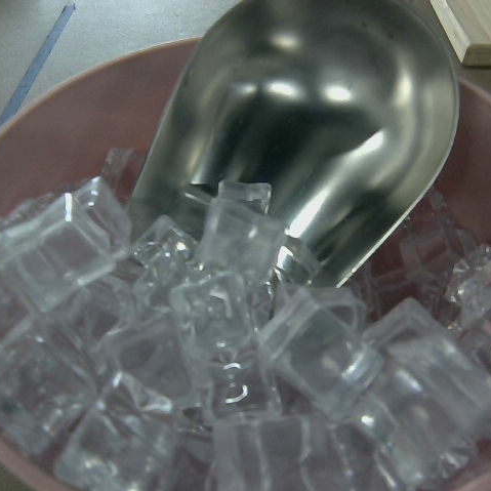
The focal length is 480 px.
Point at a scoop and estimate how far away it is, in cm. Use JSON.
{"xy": [325, 101], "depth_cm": 15.3}
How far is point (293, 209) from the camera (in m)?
0.157
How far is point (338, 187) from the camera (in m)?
0.161
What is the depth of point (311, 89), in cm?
15.2
